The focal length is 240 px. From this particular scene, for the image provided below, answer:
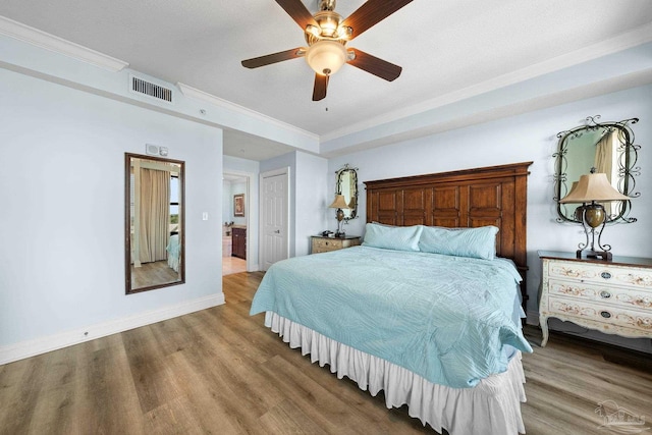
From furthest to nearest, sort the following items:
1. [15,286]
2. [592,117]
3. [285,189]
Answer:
1. [285,189]
2. [592,117]
3. [15,286]

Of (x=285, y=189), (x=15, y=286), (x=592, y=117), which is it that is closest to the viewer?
(x=15, y=286)

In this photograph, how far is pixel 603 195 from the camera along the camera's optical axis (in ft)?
6.84

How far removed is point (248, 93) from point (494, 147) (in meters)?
3.17

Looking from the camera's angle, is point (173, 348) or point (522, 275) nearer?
point (173, 348)

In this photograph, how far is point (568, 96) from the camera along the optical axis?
7.95 ft

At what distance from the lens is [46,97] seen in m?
2.22

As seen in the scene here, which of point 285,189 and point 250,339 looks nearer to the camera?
point 250,339

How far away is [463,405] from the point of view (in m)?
1.27

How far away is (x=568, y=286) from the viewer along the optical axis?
219 cm

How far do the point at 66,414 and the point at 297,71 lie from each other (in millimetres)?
3231

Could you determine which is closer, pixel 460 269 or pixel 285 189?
pixel 460 269

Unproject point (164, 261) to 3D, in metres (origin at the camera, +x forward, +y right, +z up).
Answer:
(2.94, -1.98, -0.54)

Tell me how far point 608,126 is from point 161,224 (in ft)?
16.3

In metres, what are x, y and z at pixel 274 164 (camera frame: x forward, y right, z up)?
(4.93, -1.06, 1.09)

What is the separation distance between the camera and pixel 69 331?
230cm

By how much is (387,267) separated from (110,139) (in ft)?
10.3

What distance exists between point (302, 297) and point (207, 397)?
924 millimetres

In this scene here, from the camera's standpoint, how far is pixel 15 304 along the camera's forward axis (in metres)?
2.09

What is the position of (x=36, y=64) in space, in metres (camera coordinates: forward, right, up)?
(2.05, -2.48, 1.31)

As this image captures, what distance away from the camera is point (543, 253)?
2.52m

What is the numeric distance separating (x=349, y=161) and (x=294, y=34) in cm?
273

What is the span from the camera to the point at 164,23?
1.91 metres
